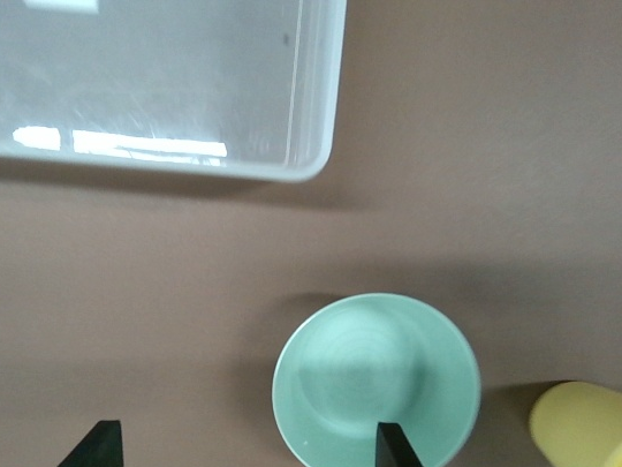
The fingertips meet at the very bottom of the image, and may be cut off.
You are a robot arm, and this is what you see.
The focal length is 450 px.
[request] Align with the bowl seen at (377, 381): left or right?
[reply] The bowl seen at (377, 381)? right.
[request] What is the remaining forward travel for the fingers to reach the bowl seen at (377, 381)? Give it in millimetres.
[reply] Roughly 135 mm.
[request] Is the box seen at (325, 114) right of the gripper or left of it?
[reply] Going by the photo, right.
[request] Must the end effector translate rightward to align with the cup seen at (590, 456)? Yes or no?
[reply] Yes
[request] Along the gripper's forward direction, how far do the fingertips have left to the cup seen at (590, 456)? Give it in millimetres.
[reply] 74 mm from the fingertips.
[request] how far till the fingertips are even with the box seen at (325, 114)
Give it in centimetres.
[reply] Something like 7.3 cm.
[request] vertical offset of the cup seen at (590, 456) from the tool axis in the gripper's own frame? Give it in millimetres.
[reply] The gripper should go 39 mm down.
